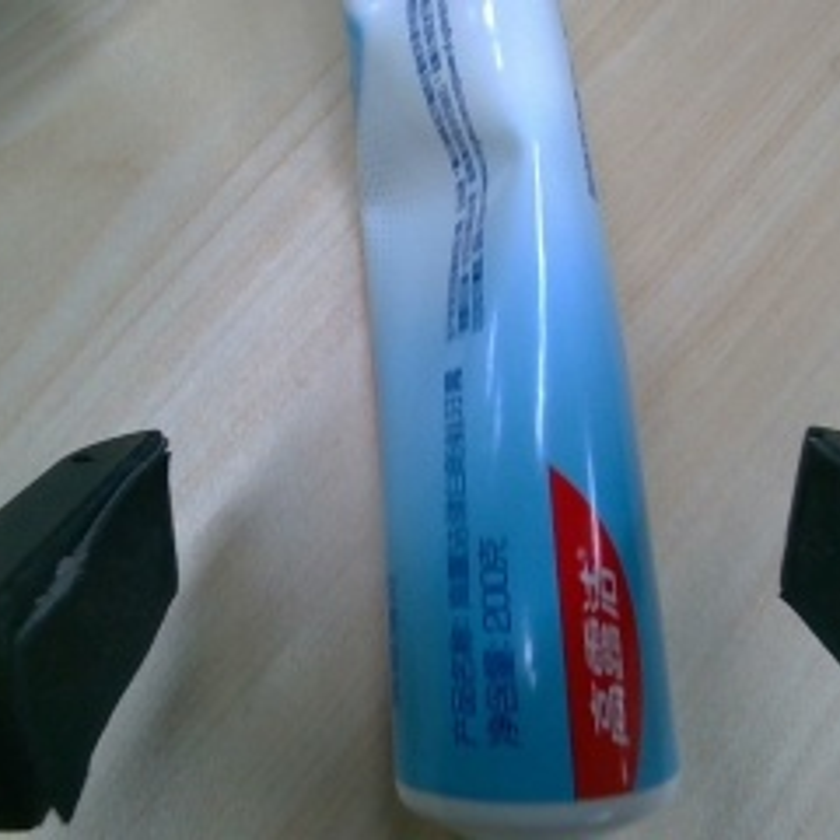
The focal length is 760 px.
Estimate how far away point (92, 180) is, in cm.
13.8
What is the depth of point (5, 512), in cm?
7.4
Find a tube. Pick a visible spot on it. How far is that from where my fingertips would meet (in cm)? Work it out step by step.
Where the fingertips would meet: at (471, 470), depth ≈ 11.4 cm
Tube: at (537, 754), depth ≈ 8.7 cm
Forward = object depth - fingertip depth = 8.7 - 11.4 = -2.7 cm
Right of the fingertips ≈ 0.5 cm
Down from the fingertips ≈ 3.1 cm
Total distance = √(forward² + right² + down²) = √((-2.7)² + 0.5² + 3.1²) = 4.1 cm
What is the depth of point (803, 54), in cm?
16.2
